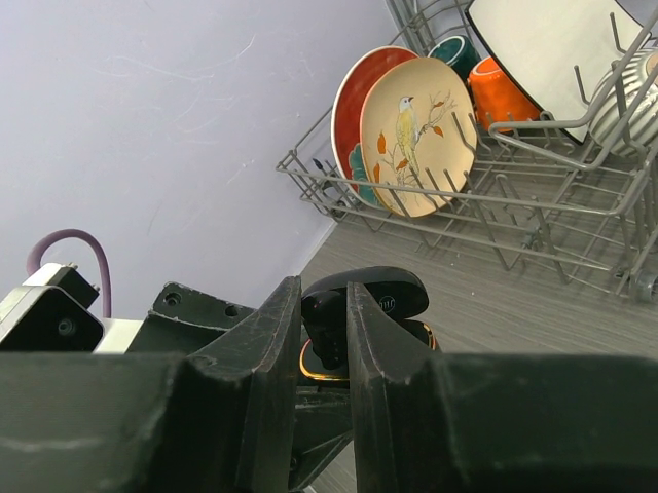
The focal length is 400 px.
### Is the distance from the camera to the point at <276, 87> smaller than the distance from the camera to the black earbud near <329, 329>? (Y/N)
N

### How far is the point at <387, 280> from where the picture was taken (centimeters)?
14.6 cm or so.

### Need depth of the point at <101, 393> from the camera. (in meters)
About 0.032 m from the camera.

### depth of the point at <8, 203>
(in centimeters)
Depth: 48.4 cm.

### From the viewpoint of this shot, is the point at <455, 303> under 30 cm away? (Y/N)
N

